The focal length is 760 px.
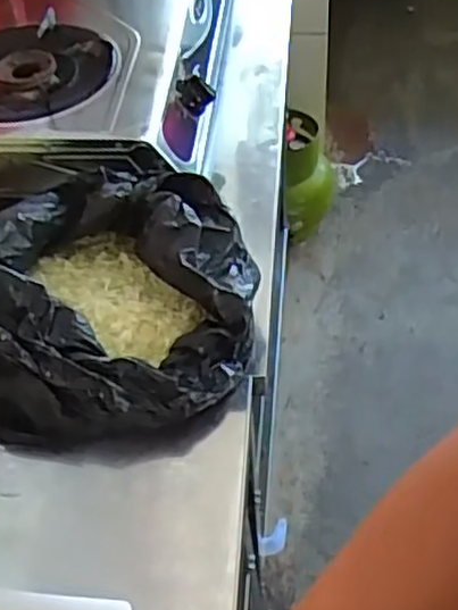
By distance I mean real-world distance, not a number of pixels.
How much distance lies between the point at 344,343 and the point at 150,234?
1048mm

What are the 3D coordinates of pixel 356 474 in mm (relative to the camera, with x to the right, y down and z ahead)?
(256, 340, 1506)

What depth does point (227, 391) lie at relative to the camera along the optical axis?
728 millimetres

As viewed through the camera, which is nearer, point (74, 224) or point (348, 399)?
point (74, 224)

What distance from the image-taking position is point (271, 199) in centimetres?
94.2

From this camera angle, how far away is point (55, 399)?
2.218 ft

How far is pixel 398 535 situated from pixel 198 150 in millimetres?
722

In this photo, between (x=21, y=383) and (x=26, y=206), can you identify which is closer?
(x=21, y=383)

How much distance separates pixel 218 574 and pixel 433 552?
281mm

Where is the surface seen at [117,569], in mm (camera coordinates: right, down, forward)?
(-92, 220, 630)

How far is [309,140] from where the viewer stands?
1.825 m

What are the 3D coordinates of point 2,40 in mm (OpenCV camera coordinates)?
(-278, -326, 947)

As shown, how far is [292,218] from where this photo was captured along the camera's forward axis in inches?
72.59

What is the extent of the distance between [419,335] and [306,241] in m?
0.391

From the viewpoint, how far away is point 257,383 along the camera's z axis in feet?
2.496

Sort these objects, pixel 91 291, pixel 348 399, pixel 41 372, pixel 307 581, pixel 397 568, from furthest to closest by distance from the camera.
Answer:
1. pixel 348 399
2. pixel 307 581
3. pixel 91 291
4. pixel 41 372
5. pixel 397 568

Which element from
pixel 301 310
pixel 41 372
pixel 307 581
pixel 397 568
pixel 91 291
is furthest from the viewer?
pixel 301 310

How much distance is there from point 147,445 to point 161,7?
707 millimetres

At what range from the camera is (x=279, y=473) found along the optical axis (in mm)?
1570

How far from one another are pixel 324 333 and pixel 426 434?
34.0 centimetres

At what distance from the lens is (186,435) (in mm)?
715

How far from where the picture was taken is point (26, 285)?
71.0 cm

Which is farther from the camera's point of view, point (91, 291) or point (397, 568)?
point (91, 291)
